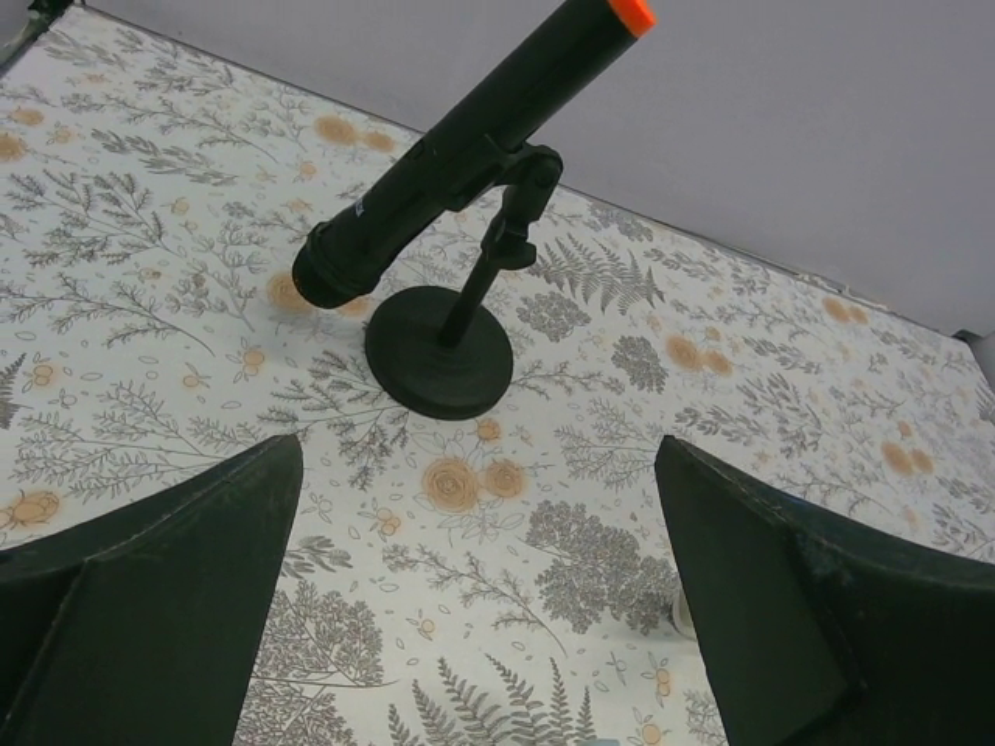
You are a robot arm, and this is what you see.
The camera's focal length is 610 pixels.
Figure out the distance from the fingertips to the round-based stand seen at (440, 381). Approximately 289 mm.
